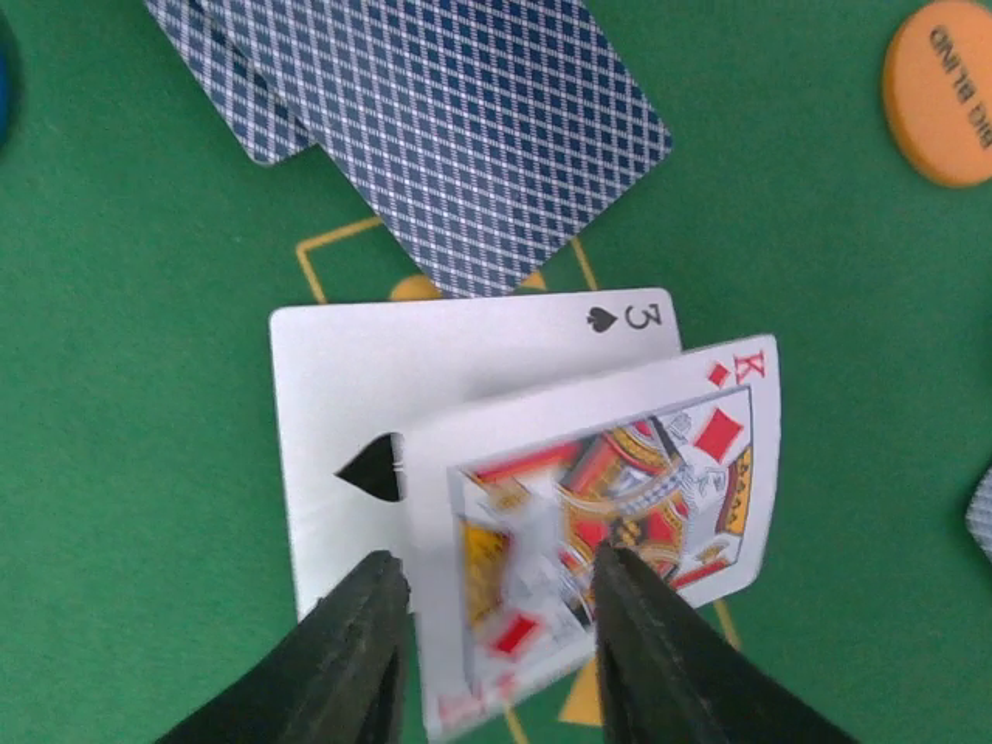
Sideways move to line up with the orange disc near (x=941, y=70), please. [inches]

4.6 to the right

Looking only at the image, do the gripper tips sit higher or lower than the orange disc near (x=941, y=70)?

lower

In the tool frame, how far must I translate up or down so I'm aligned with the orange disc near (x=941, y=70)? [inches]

2.9 up

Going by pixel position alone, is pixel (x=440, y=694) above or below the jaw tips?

below

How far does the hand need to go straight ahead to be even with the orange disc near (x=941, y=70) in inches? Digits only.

4.2

